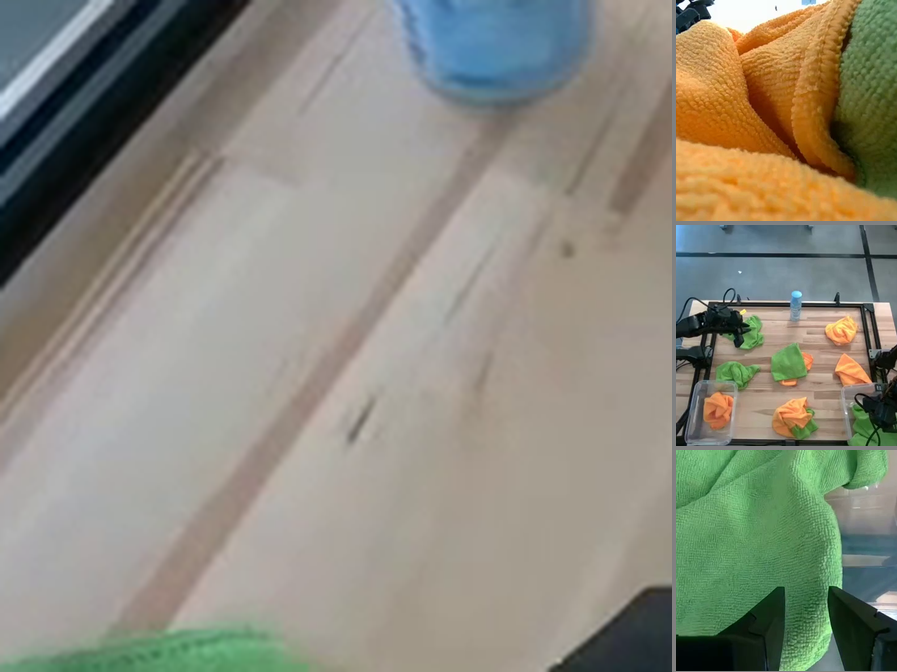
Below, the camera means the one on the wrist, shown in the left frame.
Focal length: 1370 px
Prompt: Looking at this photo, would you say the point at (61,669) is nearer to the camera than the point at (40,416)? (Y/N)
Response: Y

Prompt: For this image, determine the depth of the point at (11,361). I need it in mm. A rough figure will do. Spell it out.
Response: Three hundred eighty-eight millimetres

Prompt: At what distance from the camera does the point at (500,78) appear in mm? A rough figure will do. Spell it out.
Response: Three hundred ninety-six millimetres

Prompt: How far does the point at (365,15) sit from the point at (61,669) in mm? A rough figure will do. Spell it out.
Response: Two hundred seventeen millimetres

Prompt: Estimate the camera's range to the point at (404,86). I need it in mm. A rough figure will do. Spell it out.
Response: Four hundred sixteen millimetres

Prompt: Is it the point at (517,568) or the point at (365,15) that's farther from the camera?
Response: The point at (365,15)

